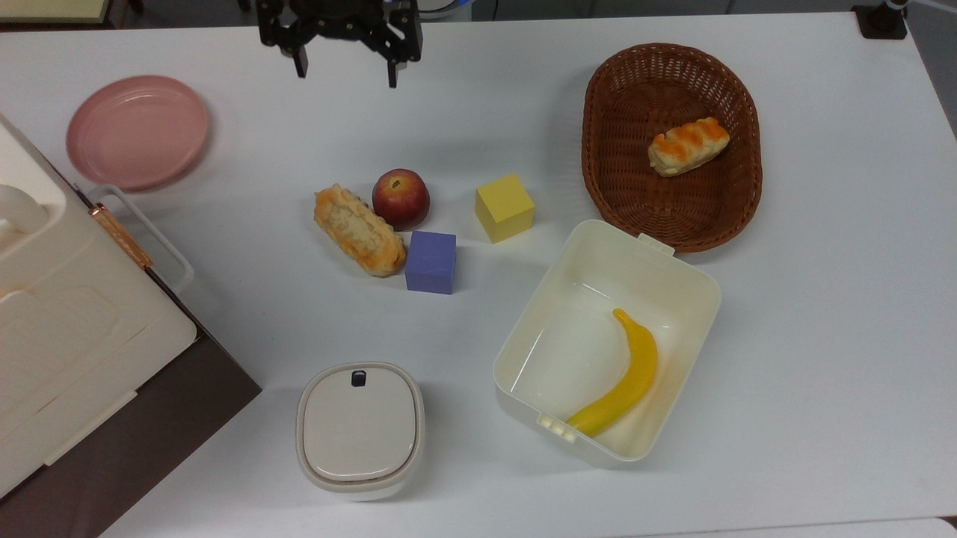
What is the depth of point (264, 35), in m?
0.63
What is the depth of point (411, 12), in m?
0.61
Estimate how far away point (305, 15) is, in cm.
60.4
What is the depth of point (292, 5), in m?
0.60
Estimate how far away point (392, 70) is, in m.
0.66
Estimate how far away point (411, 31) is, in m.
0.61
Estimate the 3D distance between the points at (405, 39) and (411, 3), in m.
0.03
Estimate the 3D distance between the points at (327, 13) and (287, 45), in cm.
9.3
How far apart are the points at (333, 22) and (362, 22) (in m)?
0.03
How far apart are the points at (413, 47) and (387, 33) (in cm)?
3.3
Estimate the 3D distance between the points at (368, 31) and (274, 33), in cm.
9.2
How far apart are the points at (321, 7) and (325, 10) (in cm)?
0.4
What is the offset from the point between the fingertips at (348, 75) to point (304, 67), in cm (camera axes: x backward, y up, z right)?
0.6, 0.6, -4.3
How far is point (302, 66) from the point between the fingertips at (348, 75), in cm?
4.6
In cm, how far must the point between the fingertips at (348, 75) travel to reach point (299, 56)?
5.3
